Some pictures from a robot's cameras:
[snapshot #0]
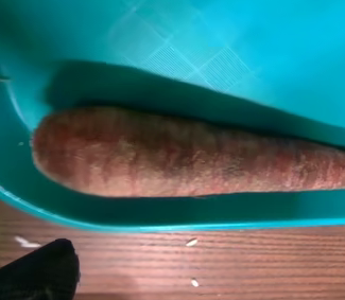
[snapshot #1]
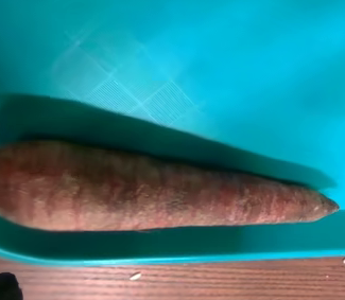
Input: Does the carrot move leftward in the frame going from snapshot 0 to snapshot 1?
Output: Yes.
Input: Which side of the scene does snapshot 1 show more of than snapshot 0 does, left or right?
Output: Right.
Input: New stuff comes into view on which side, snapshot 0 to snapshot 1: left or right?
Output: Right.
